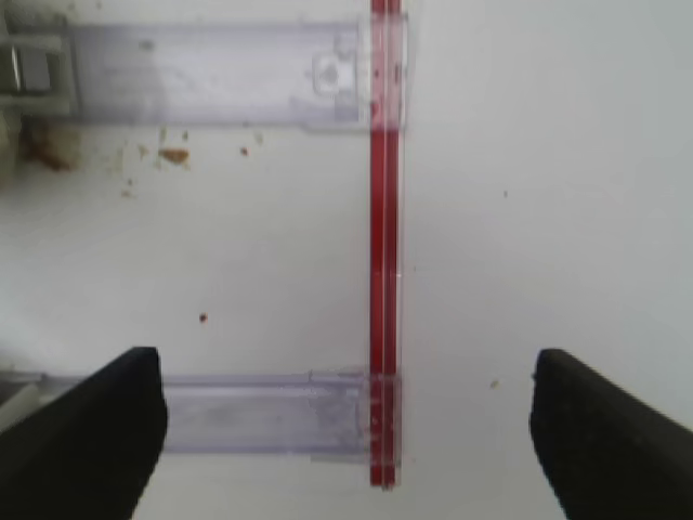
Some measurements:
Is the red strip seen at (x=384, y=216) on the left or right of the gripper as seen in the photo? -> Right.
What forward advance puts the fingertips level with the red strip seen at (x=384, y=216)? No need to be exact. -> 9 cm.
Tell me whether the hand should shift up or down, as the wrist camera sees it, to point at the red strip seen at (x=384, y=216). -> Up.
